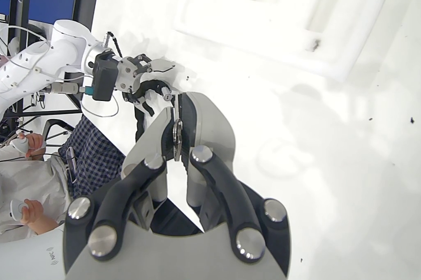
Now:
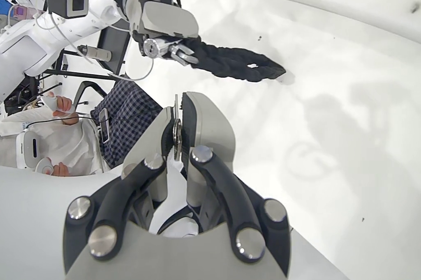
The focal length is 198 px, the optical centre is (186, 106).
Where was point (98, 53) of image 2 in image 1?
[64, 87]
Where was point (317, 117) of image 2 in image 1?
[245, 155]
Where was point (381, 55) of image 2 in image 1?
[292, 92]
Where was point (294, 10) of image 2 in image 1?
[213, 50]
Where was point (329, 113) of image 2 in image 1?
[255, 152]
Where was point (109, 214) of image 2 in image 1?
on the gripper
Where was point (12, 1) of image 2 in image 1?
out of view
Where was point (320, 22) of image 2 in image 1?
[236, 61]
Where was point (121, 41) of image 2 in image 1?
hidden
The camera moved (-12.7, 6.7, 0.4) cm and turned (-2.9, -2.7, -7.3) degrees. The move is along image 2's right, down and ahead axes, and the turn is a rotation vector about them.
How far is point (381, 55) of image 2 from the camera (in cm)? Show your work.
In image 1: (292, 92)
Lens distortion: too large to triangulate
Depth by eye ≈ 29.1 cm
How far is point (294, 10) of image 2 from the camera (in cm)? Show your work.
In image 1: (213, 50)
Lens distortion: too large to triangulate
Depth by eye ≈ 37.6 cm
